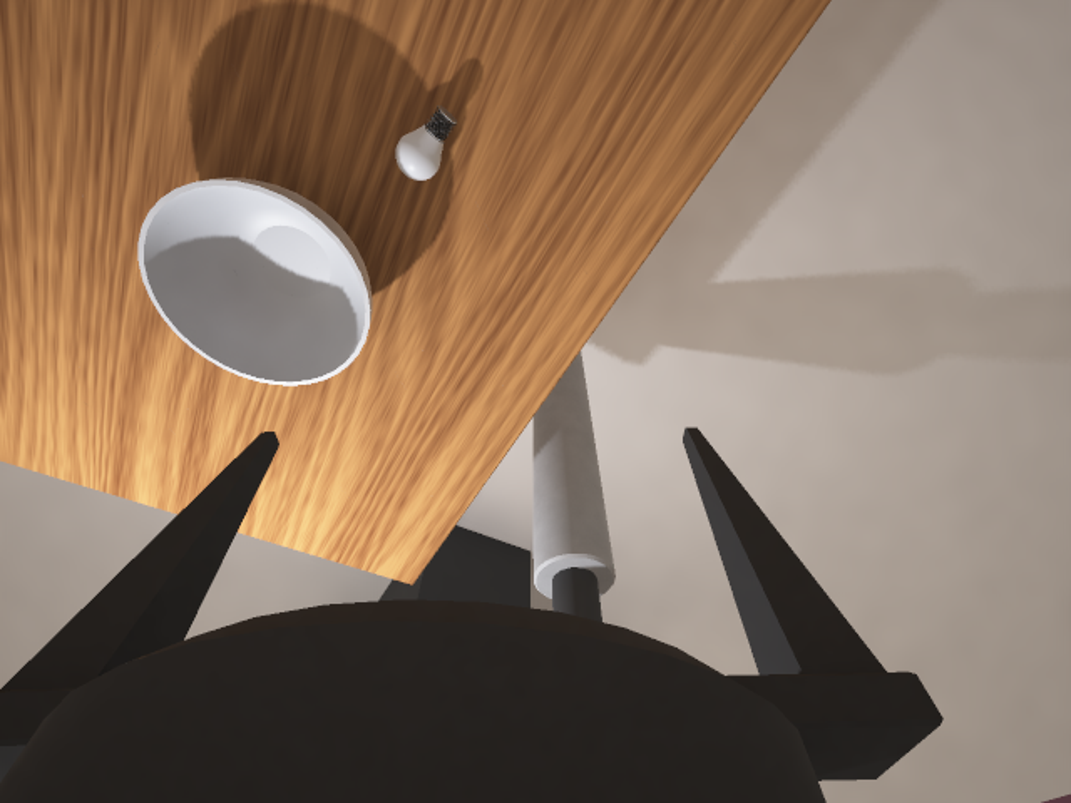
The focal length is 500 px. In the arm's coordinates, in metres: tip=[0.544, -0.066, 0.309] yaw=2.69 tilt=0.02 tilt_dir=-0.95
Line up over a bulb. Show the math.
Bulb: pixel (424, 146)
Where the gripper would land: (514, 171)
Error right in the image: about -0.050 m
Error up in the image: about 0.019 m
Image right, in the arm's axes = (cos(yaw), sin(yaw)) = (cos(2.69), sin(2.69)) = (-0.900, 0.436)
Image up, in the arm's axes = (-sin(yaw), cos(yaw)) = (-0.436, -0.900)
Move = error right * image right + error up * image up = -0.050 * (-0.900, 0.436) + 0.019 * (-0.436, -0.900) = (0.037, -0.039) m
Target = tip + move = (0.544, -0.066) + (0.037, -0.039) = (0.581, -0.105) m
Distance to move = sqrt(0.037^2 + (-0.039)^2) = 0.054 m
Lined up before moving (within 0.02 m)? 0.054 >= 0.02, so no
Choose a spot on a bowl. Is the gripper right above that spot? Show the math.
Bowl: pixel (256, 280)
Where the gripper would land: (514, 171)
Error right in the image: about -0.184 m
Error up in the image: about -0.070 m
Image right, in the arm's axes = (cos(yaw), sin(yaw)) = (cos(2.69), sin(2.69)) = (-0.900, 0.436)
Image up, in the arm's axes = (-sin(yaw), cos(yaw)) = (-0.436, -0.900)
Move = error right * image right + error up * image up = -0.184 * (-0.900, 0.436) + (-0.070) * (-0.436, -0.900) = (0.196, -0.017) m
Target = tip + move = (0.544, -0.066) + (0.196, -0.017) = (0.740, -0.083) m
Distance to move = sqrt(0.196^2 + (-0.017)^2) = 0.197 m
Lined up (within 0.02 m)? 0.197 >= 0.02, so no
